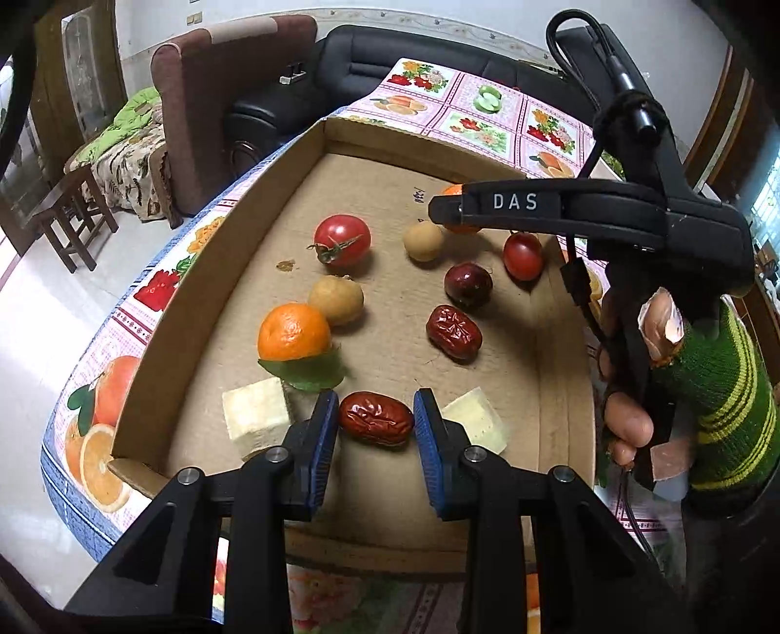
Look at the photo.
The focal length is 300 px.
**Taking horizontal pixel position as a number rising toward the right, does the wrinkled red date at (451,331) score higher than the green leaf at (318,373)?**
Yes

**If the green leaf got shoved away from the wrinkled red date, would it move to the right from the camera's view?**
No

